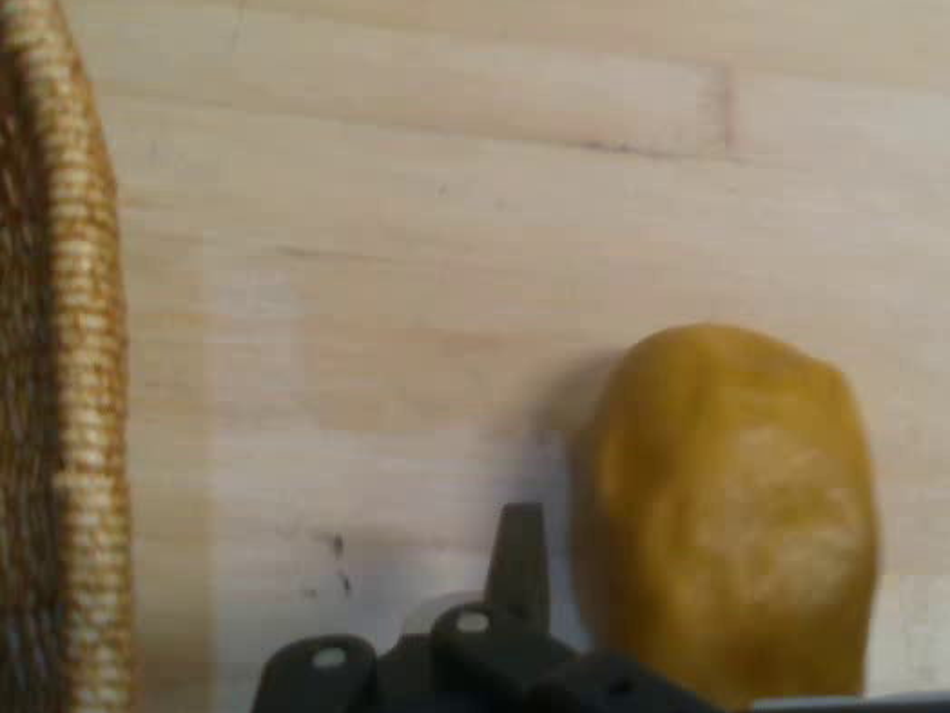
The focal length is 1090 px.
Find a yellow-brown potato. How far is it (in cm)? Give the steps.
Position in the image: (722, 461)
Edges: (584, 524), (874, 508)
Size in the image = √((874 − 584)² + (524 − 508)²) = 290 px
Real size ≈ 5.6 cm
Depth = focal length × real size / size in the image = 1090 × 5.6 / 290 = 21.0 cm
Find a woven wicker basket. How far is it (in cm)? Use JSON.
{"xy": [75, 543], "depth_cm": 16.2}
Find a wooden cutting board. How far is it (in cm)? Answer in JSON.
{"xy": [441, 151], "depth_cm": 25.5}
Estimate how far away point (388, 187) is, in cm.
25.1
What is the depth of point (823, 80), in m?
0.276
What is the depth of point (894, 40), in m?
0.282
